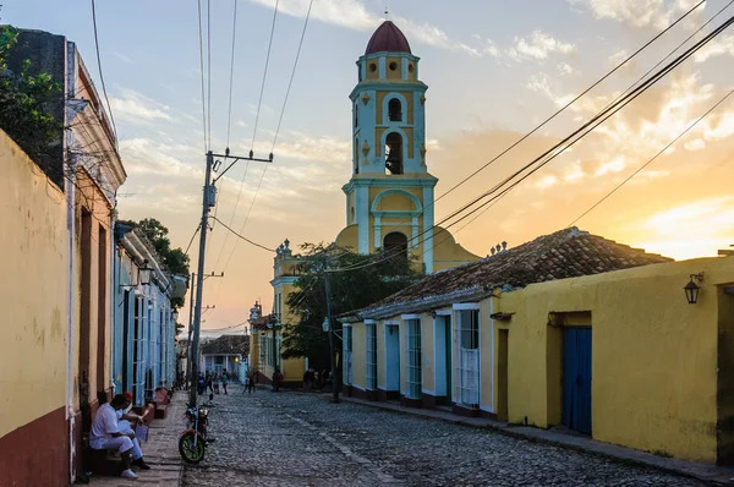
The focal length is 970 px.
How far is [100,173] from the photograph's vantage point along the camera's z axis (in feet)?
38.6

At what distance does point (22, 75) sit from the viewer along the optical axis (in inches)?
374

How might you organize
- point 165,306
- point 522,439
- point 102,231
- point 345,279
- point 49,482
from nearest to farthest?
point 49,482 < point 102,231 < point 522,439 < point 165,306 < point 345,279

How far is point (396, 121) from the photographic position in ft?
146

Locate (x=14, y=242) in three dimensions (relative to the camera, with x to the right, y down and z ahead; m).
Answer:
(-2.46, 0.00, 6.79)

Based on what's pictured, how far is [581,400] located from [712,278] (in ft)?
15.9

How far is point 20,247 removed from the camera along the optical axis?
701 centimetres

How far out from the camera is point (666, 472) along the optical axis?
10.5 m

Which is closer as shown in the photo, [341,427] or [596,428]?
[596,428]

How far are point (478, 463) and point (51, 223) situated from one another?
6.35 m

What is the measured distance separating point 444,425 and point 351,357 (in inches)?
629

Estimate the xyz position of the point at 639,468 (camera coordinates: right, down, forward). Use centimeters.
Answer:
(308, 254, 1102)

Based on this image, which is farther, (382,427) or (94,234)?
(382,427)

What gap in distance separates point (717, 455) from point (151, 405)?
1204 cm

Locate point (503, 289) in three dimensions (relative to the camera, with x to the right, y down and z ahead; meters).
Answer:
(2.59, 0.87, 18.47)

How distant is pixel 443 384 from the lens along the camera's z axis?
2295 centimetres

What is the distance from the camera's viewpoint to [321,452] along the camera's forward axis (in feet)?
48.6

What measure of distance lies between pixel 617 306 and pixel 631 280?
613mm

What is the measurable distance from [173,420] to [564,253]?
30.1ft

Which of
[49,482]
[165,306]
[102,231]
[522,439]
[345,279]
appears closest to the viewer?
[49,482]

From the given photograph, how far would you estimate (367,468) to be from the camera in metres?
12.5

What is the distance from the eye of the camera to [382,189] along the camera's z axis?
149ft

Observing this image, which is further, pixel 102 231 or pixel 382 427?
pixel 382 427
